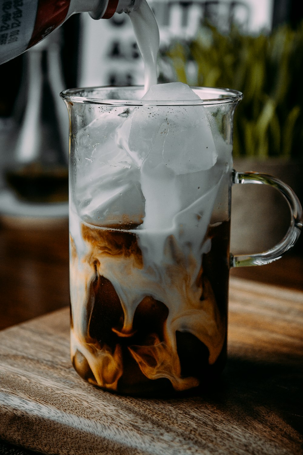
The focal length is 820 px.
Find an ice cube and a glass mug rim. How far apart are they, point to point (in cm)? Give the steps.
Ice cube: at (169, 131), depth ~ 36.3 cm
Glass mug rim: at (109, 100), depth ~ 36.8 cm
Offset in the image plane ~ 3.1 cm
Depth offset = 36.8 - 36.3 = 0.5 cm
Total distance = sqrt(offset in the image plane**2 + depth offset**2) = sqrt(3.1**2 + 0.5**2) = 3.1 cm
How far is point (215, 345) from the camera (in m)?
0.40
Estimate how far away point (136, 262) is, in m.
0.38
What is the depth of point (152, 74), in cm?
40.3
